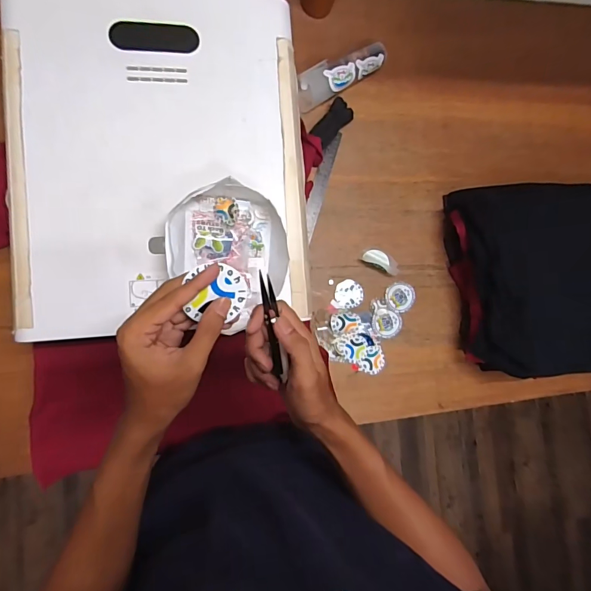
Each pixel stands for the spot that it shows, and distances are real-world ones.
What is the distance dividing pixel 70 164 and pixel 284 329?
1.320 ft

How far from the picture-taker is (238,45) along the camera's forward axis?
23.39 inches

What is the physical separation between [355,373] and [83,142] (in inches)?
22.99

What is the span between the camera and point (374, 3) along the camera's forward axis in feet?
2.654

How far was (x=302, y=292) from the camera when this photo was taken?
59.1 centimetres

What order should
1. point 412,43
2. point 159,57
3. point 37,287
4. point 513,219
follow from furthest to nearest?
point 412,43
point 513,219
point 159,57
point 37,287

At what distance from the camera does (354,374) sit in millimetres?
764

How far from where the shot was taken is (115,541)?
1.146 ft

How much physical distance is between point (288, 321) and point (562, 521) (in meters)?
2.000

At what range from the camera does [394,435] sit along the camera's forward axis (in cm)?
157.4

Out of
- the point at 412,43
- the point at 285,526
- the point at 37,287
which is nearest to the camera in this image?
the point at 285,526

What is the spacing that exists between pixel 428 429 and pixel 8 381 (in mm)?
1451

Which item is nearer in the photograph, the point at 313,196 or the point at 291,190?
the point at 291,190

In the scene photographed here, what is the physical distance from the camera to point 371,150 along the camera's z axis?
2.662 feet

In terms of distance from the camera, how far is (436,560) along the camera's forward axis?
378 millimetres

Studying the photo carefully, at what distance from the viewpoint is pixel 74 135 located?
21.44 inches

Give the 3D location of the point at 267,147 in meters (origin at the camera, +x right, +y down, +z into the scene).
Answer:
(-0.042, -0.221, 0.596)

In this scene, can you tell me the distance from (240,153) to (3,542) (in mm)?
1532

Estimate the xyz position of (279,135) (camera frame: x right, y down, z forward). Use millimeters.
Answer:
(-25, -241, 599)

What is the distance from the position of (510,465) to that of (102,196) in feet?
6.197

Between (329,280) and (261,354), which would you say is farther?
(329,280)

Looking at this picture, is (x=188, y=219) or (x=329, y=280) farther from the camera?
(x=329, y=280)

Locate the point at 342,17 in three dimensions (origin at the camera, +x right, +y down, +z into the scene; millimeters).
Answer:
(96, -574, 826)
